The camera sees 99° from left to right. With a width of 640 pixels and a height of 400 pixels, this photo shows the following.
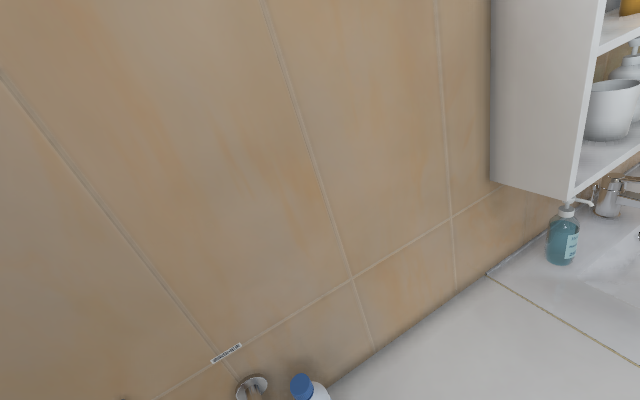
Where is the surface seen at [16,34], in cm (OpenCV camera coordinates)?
(-26.1, -14.2, 23.7)

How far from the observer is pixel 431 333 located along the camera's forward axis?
61.9 cm

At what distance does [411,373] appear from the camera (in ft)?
1.841

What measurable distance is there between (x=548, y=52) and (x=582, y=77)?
0.058m

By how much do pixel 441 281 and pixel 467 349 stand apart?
140 mm

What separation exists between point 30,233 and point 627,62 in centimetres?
100.4

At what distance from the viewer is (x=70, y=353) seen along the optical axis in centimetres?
34.1

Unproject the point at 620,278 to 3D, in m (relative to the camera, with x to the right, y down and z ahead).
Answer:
(0.734, 0.192, 0.673)

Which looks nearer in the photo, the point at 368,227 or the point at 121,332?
the point at 121,332

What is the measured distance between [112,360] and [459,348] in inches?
24.13

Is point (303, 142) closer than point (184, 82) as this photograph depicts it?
No

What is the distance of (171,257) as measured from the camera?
35.5cm

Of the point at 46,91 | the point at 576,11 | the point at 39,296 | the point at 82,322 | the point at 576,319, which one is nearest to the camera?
the point at 46,91

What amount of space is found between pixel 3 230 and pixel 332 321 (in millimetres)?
467

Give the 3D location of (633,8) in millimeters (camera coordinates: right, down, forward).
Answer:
(542, -331, 476)

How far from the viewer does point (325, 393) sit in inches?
18.17

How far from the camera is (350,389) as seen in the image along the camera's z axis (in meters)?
0.568

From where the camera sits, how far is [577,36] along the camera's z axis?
366mm

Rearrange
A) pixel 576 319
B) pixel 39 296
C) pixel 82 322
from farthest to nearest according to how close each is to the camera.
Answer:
pixel 576 319
pixel 82 322
pixel 39 296

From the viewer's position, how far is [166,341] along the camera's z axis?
391mm

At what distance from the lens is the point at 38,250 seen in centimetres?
29.3

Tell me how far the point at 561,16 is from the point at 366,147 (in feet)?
1.012

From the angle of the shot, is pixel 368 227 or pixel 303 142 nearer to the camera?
pixel 303 142
